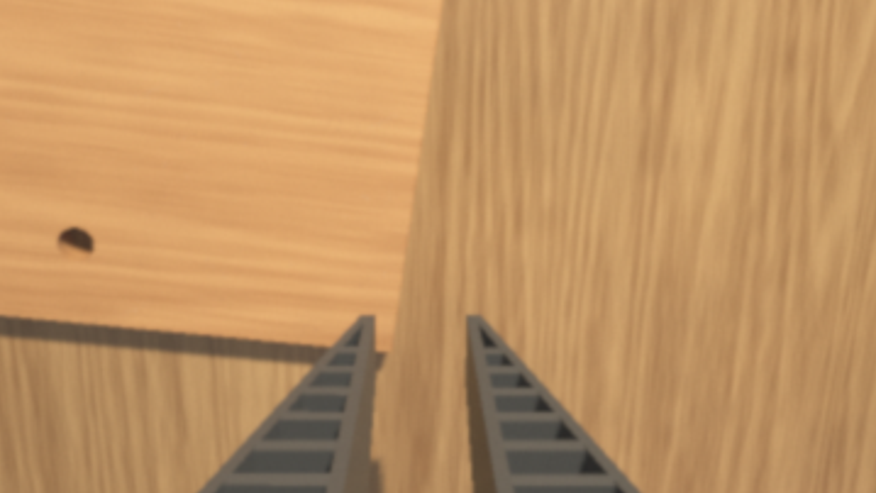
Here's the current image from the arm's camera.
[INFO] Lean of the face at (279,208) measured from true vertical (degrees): 90
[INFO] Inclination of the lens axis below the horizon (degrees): 71
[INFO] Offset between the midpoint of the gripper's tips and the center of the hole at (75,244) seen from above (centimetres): 8
